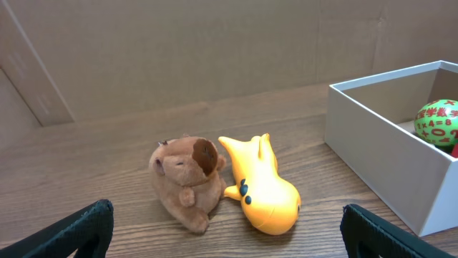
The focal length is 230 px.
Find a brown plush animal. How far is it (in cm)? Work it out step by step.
Position in the image: (187, 162)
Edges: (169, 212), (204, 138)
Apparent span = sqrt((204 - 169)^2 + (212 - 138)^2) = 82 px
Physical span: about 9.5 cm
Depth = focal length * physical span / apparent span = 230 * 9.5 / 82 = 26.6 cm
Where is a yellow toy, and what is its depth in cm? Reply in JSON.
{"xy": [266, 193], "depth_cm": 23.8}
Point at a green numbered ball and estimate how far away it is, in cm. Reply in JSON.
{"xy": [436, 118], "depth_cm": 31.1}
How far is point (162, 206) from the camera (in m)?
0.323
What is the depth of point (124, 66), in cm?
56.0
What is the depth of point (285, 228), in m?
0.235
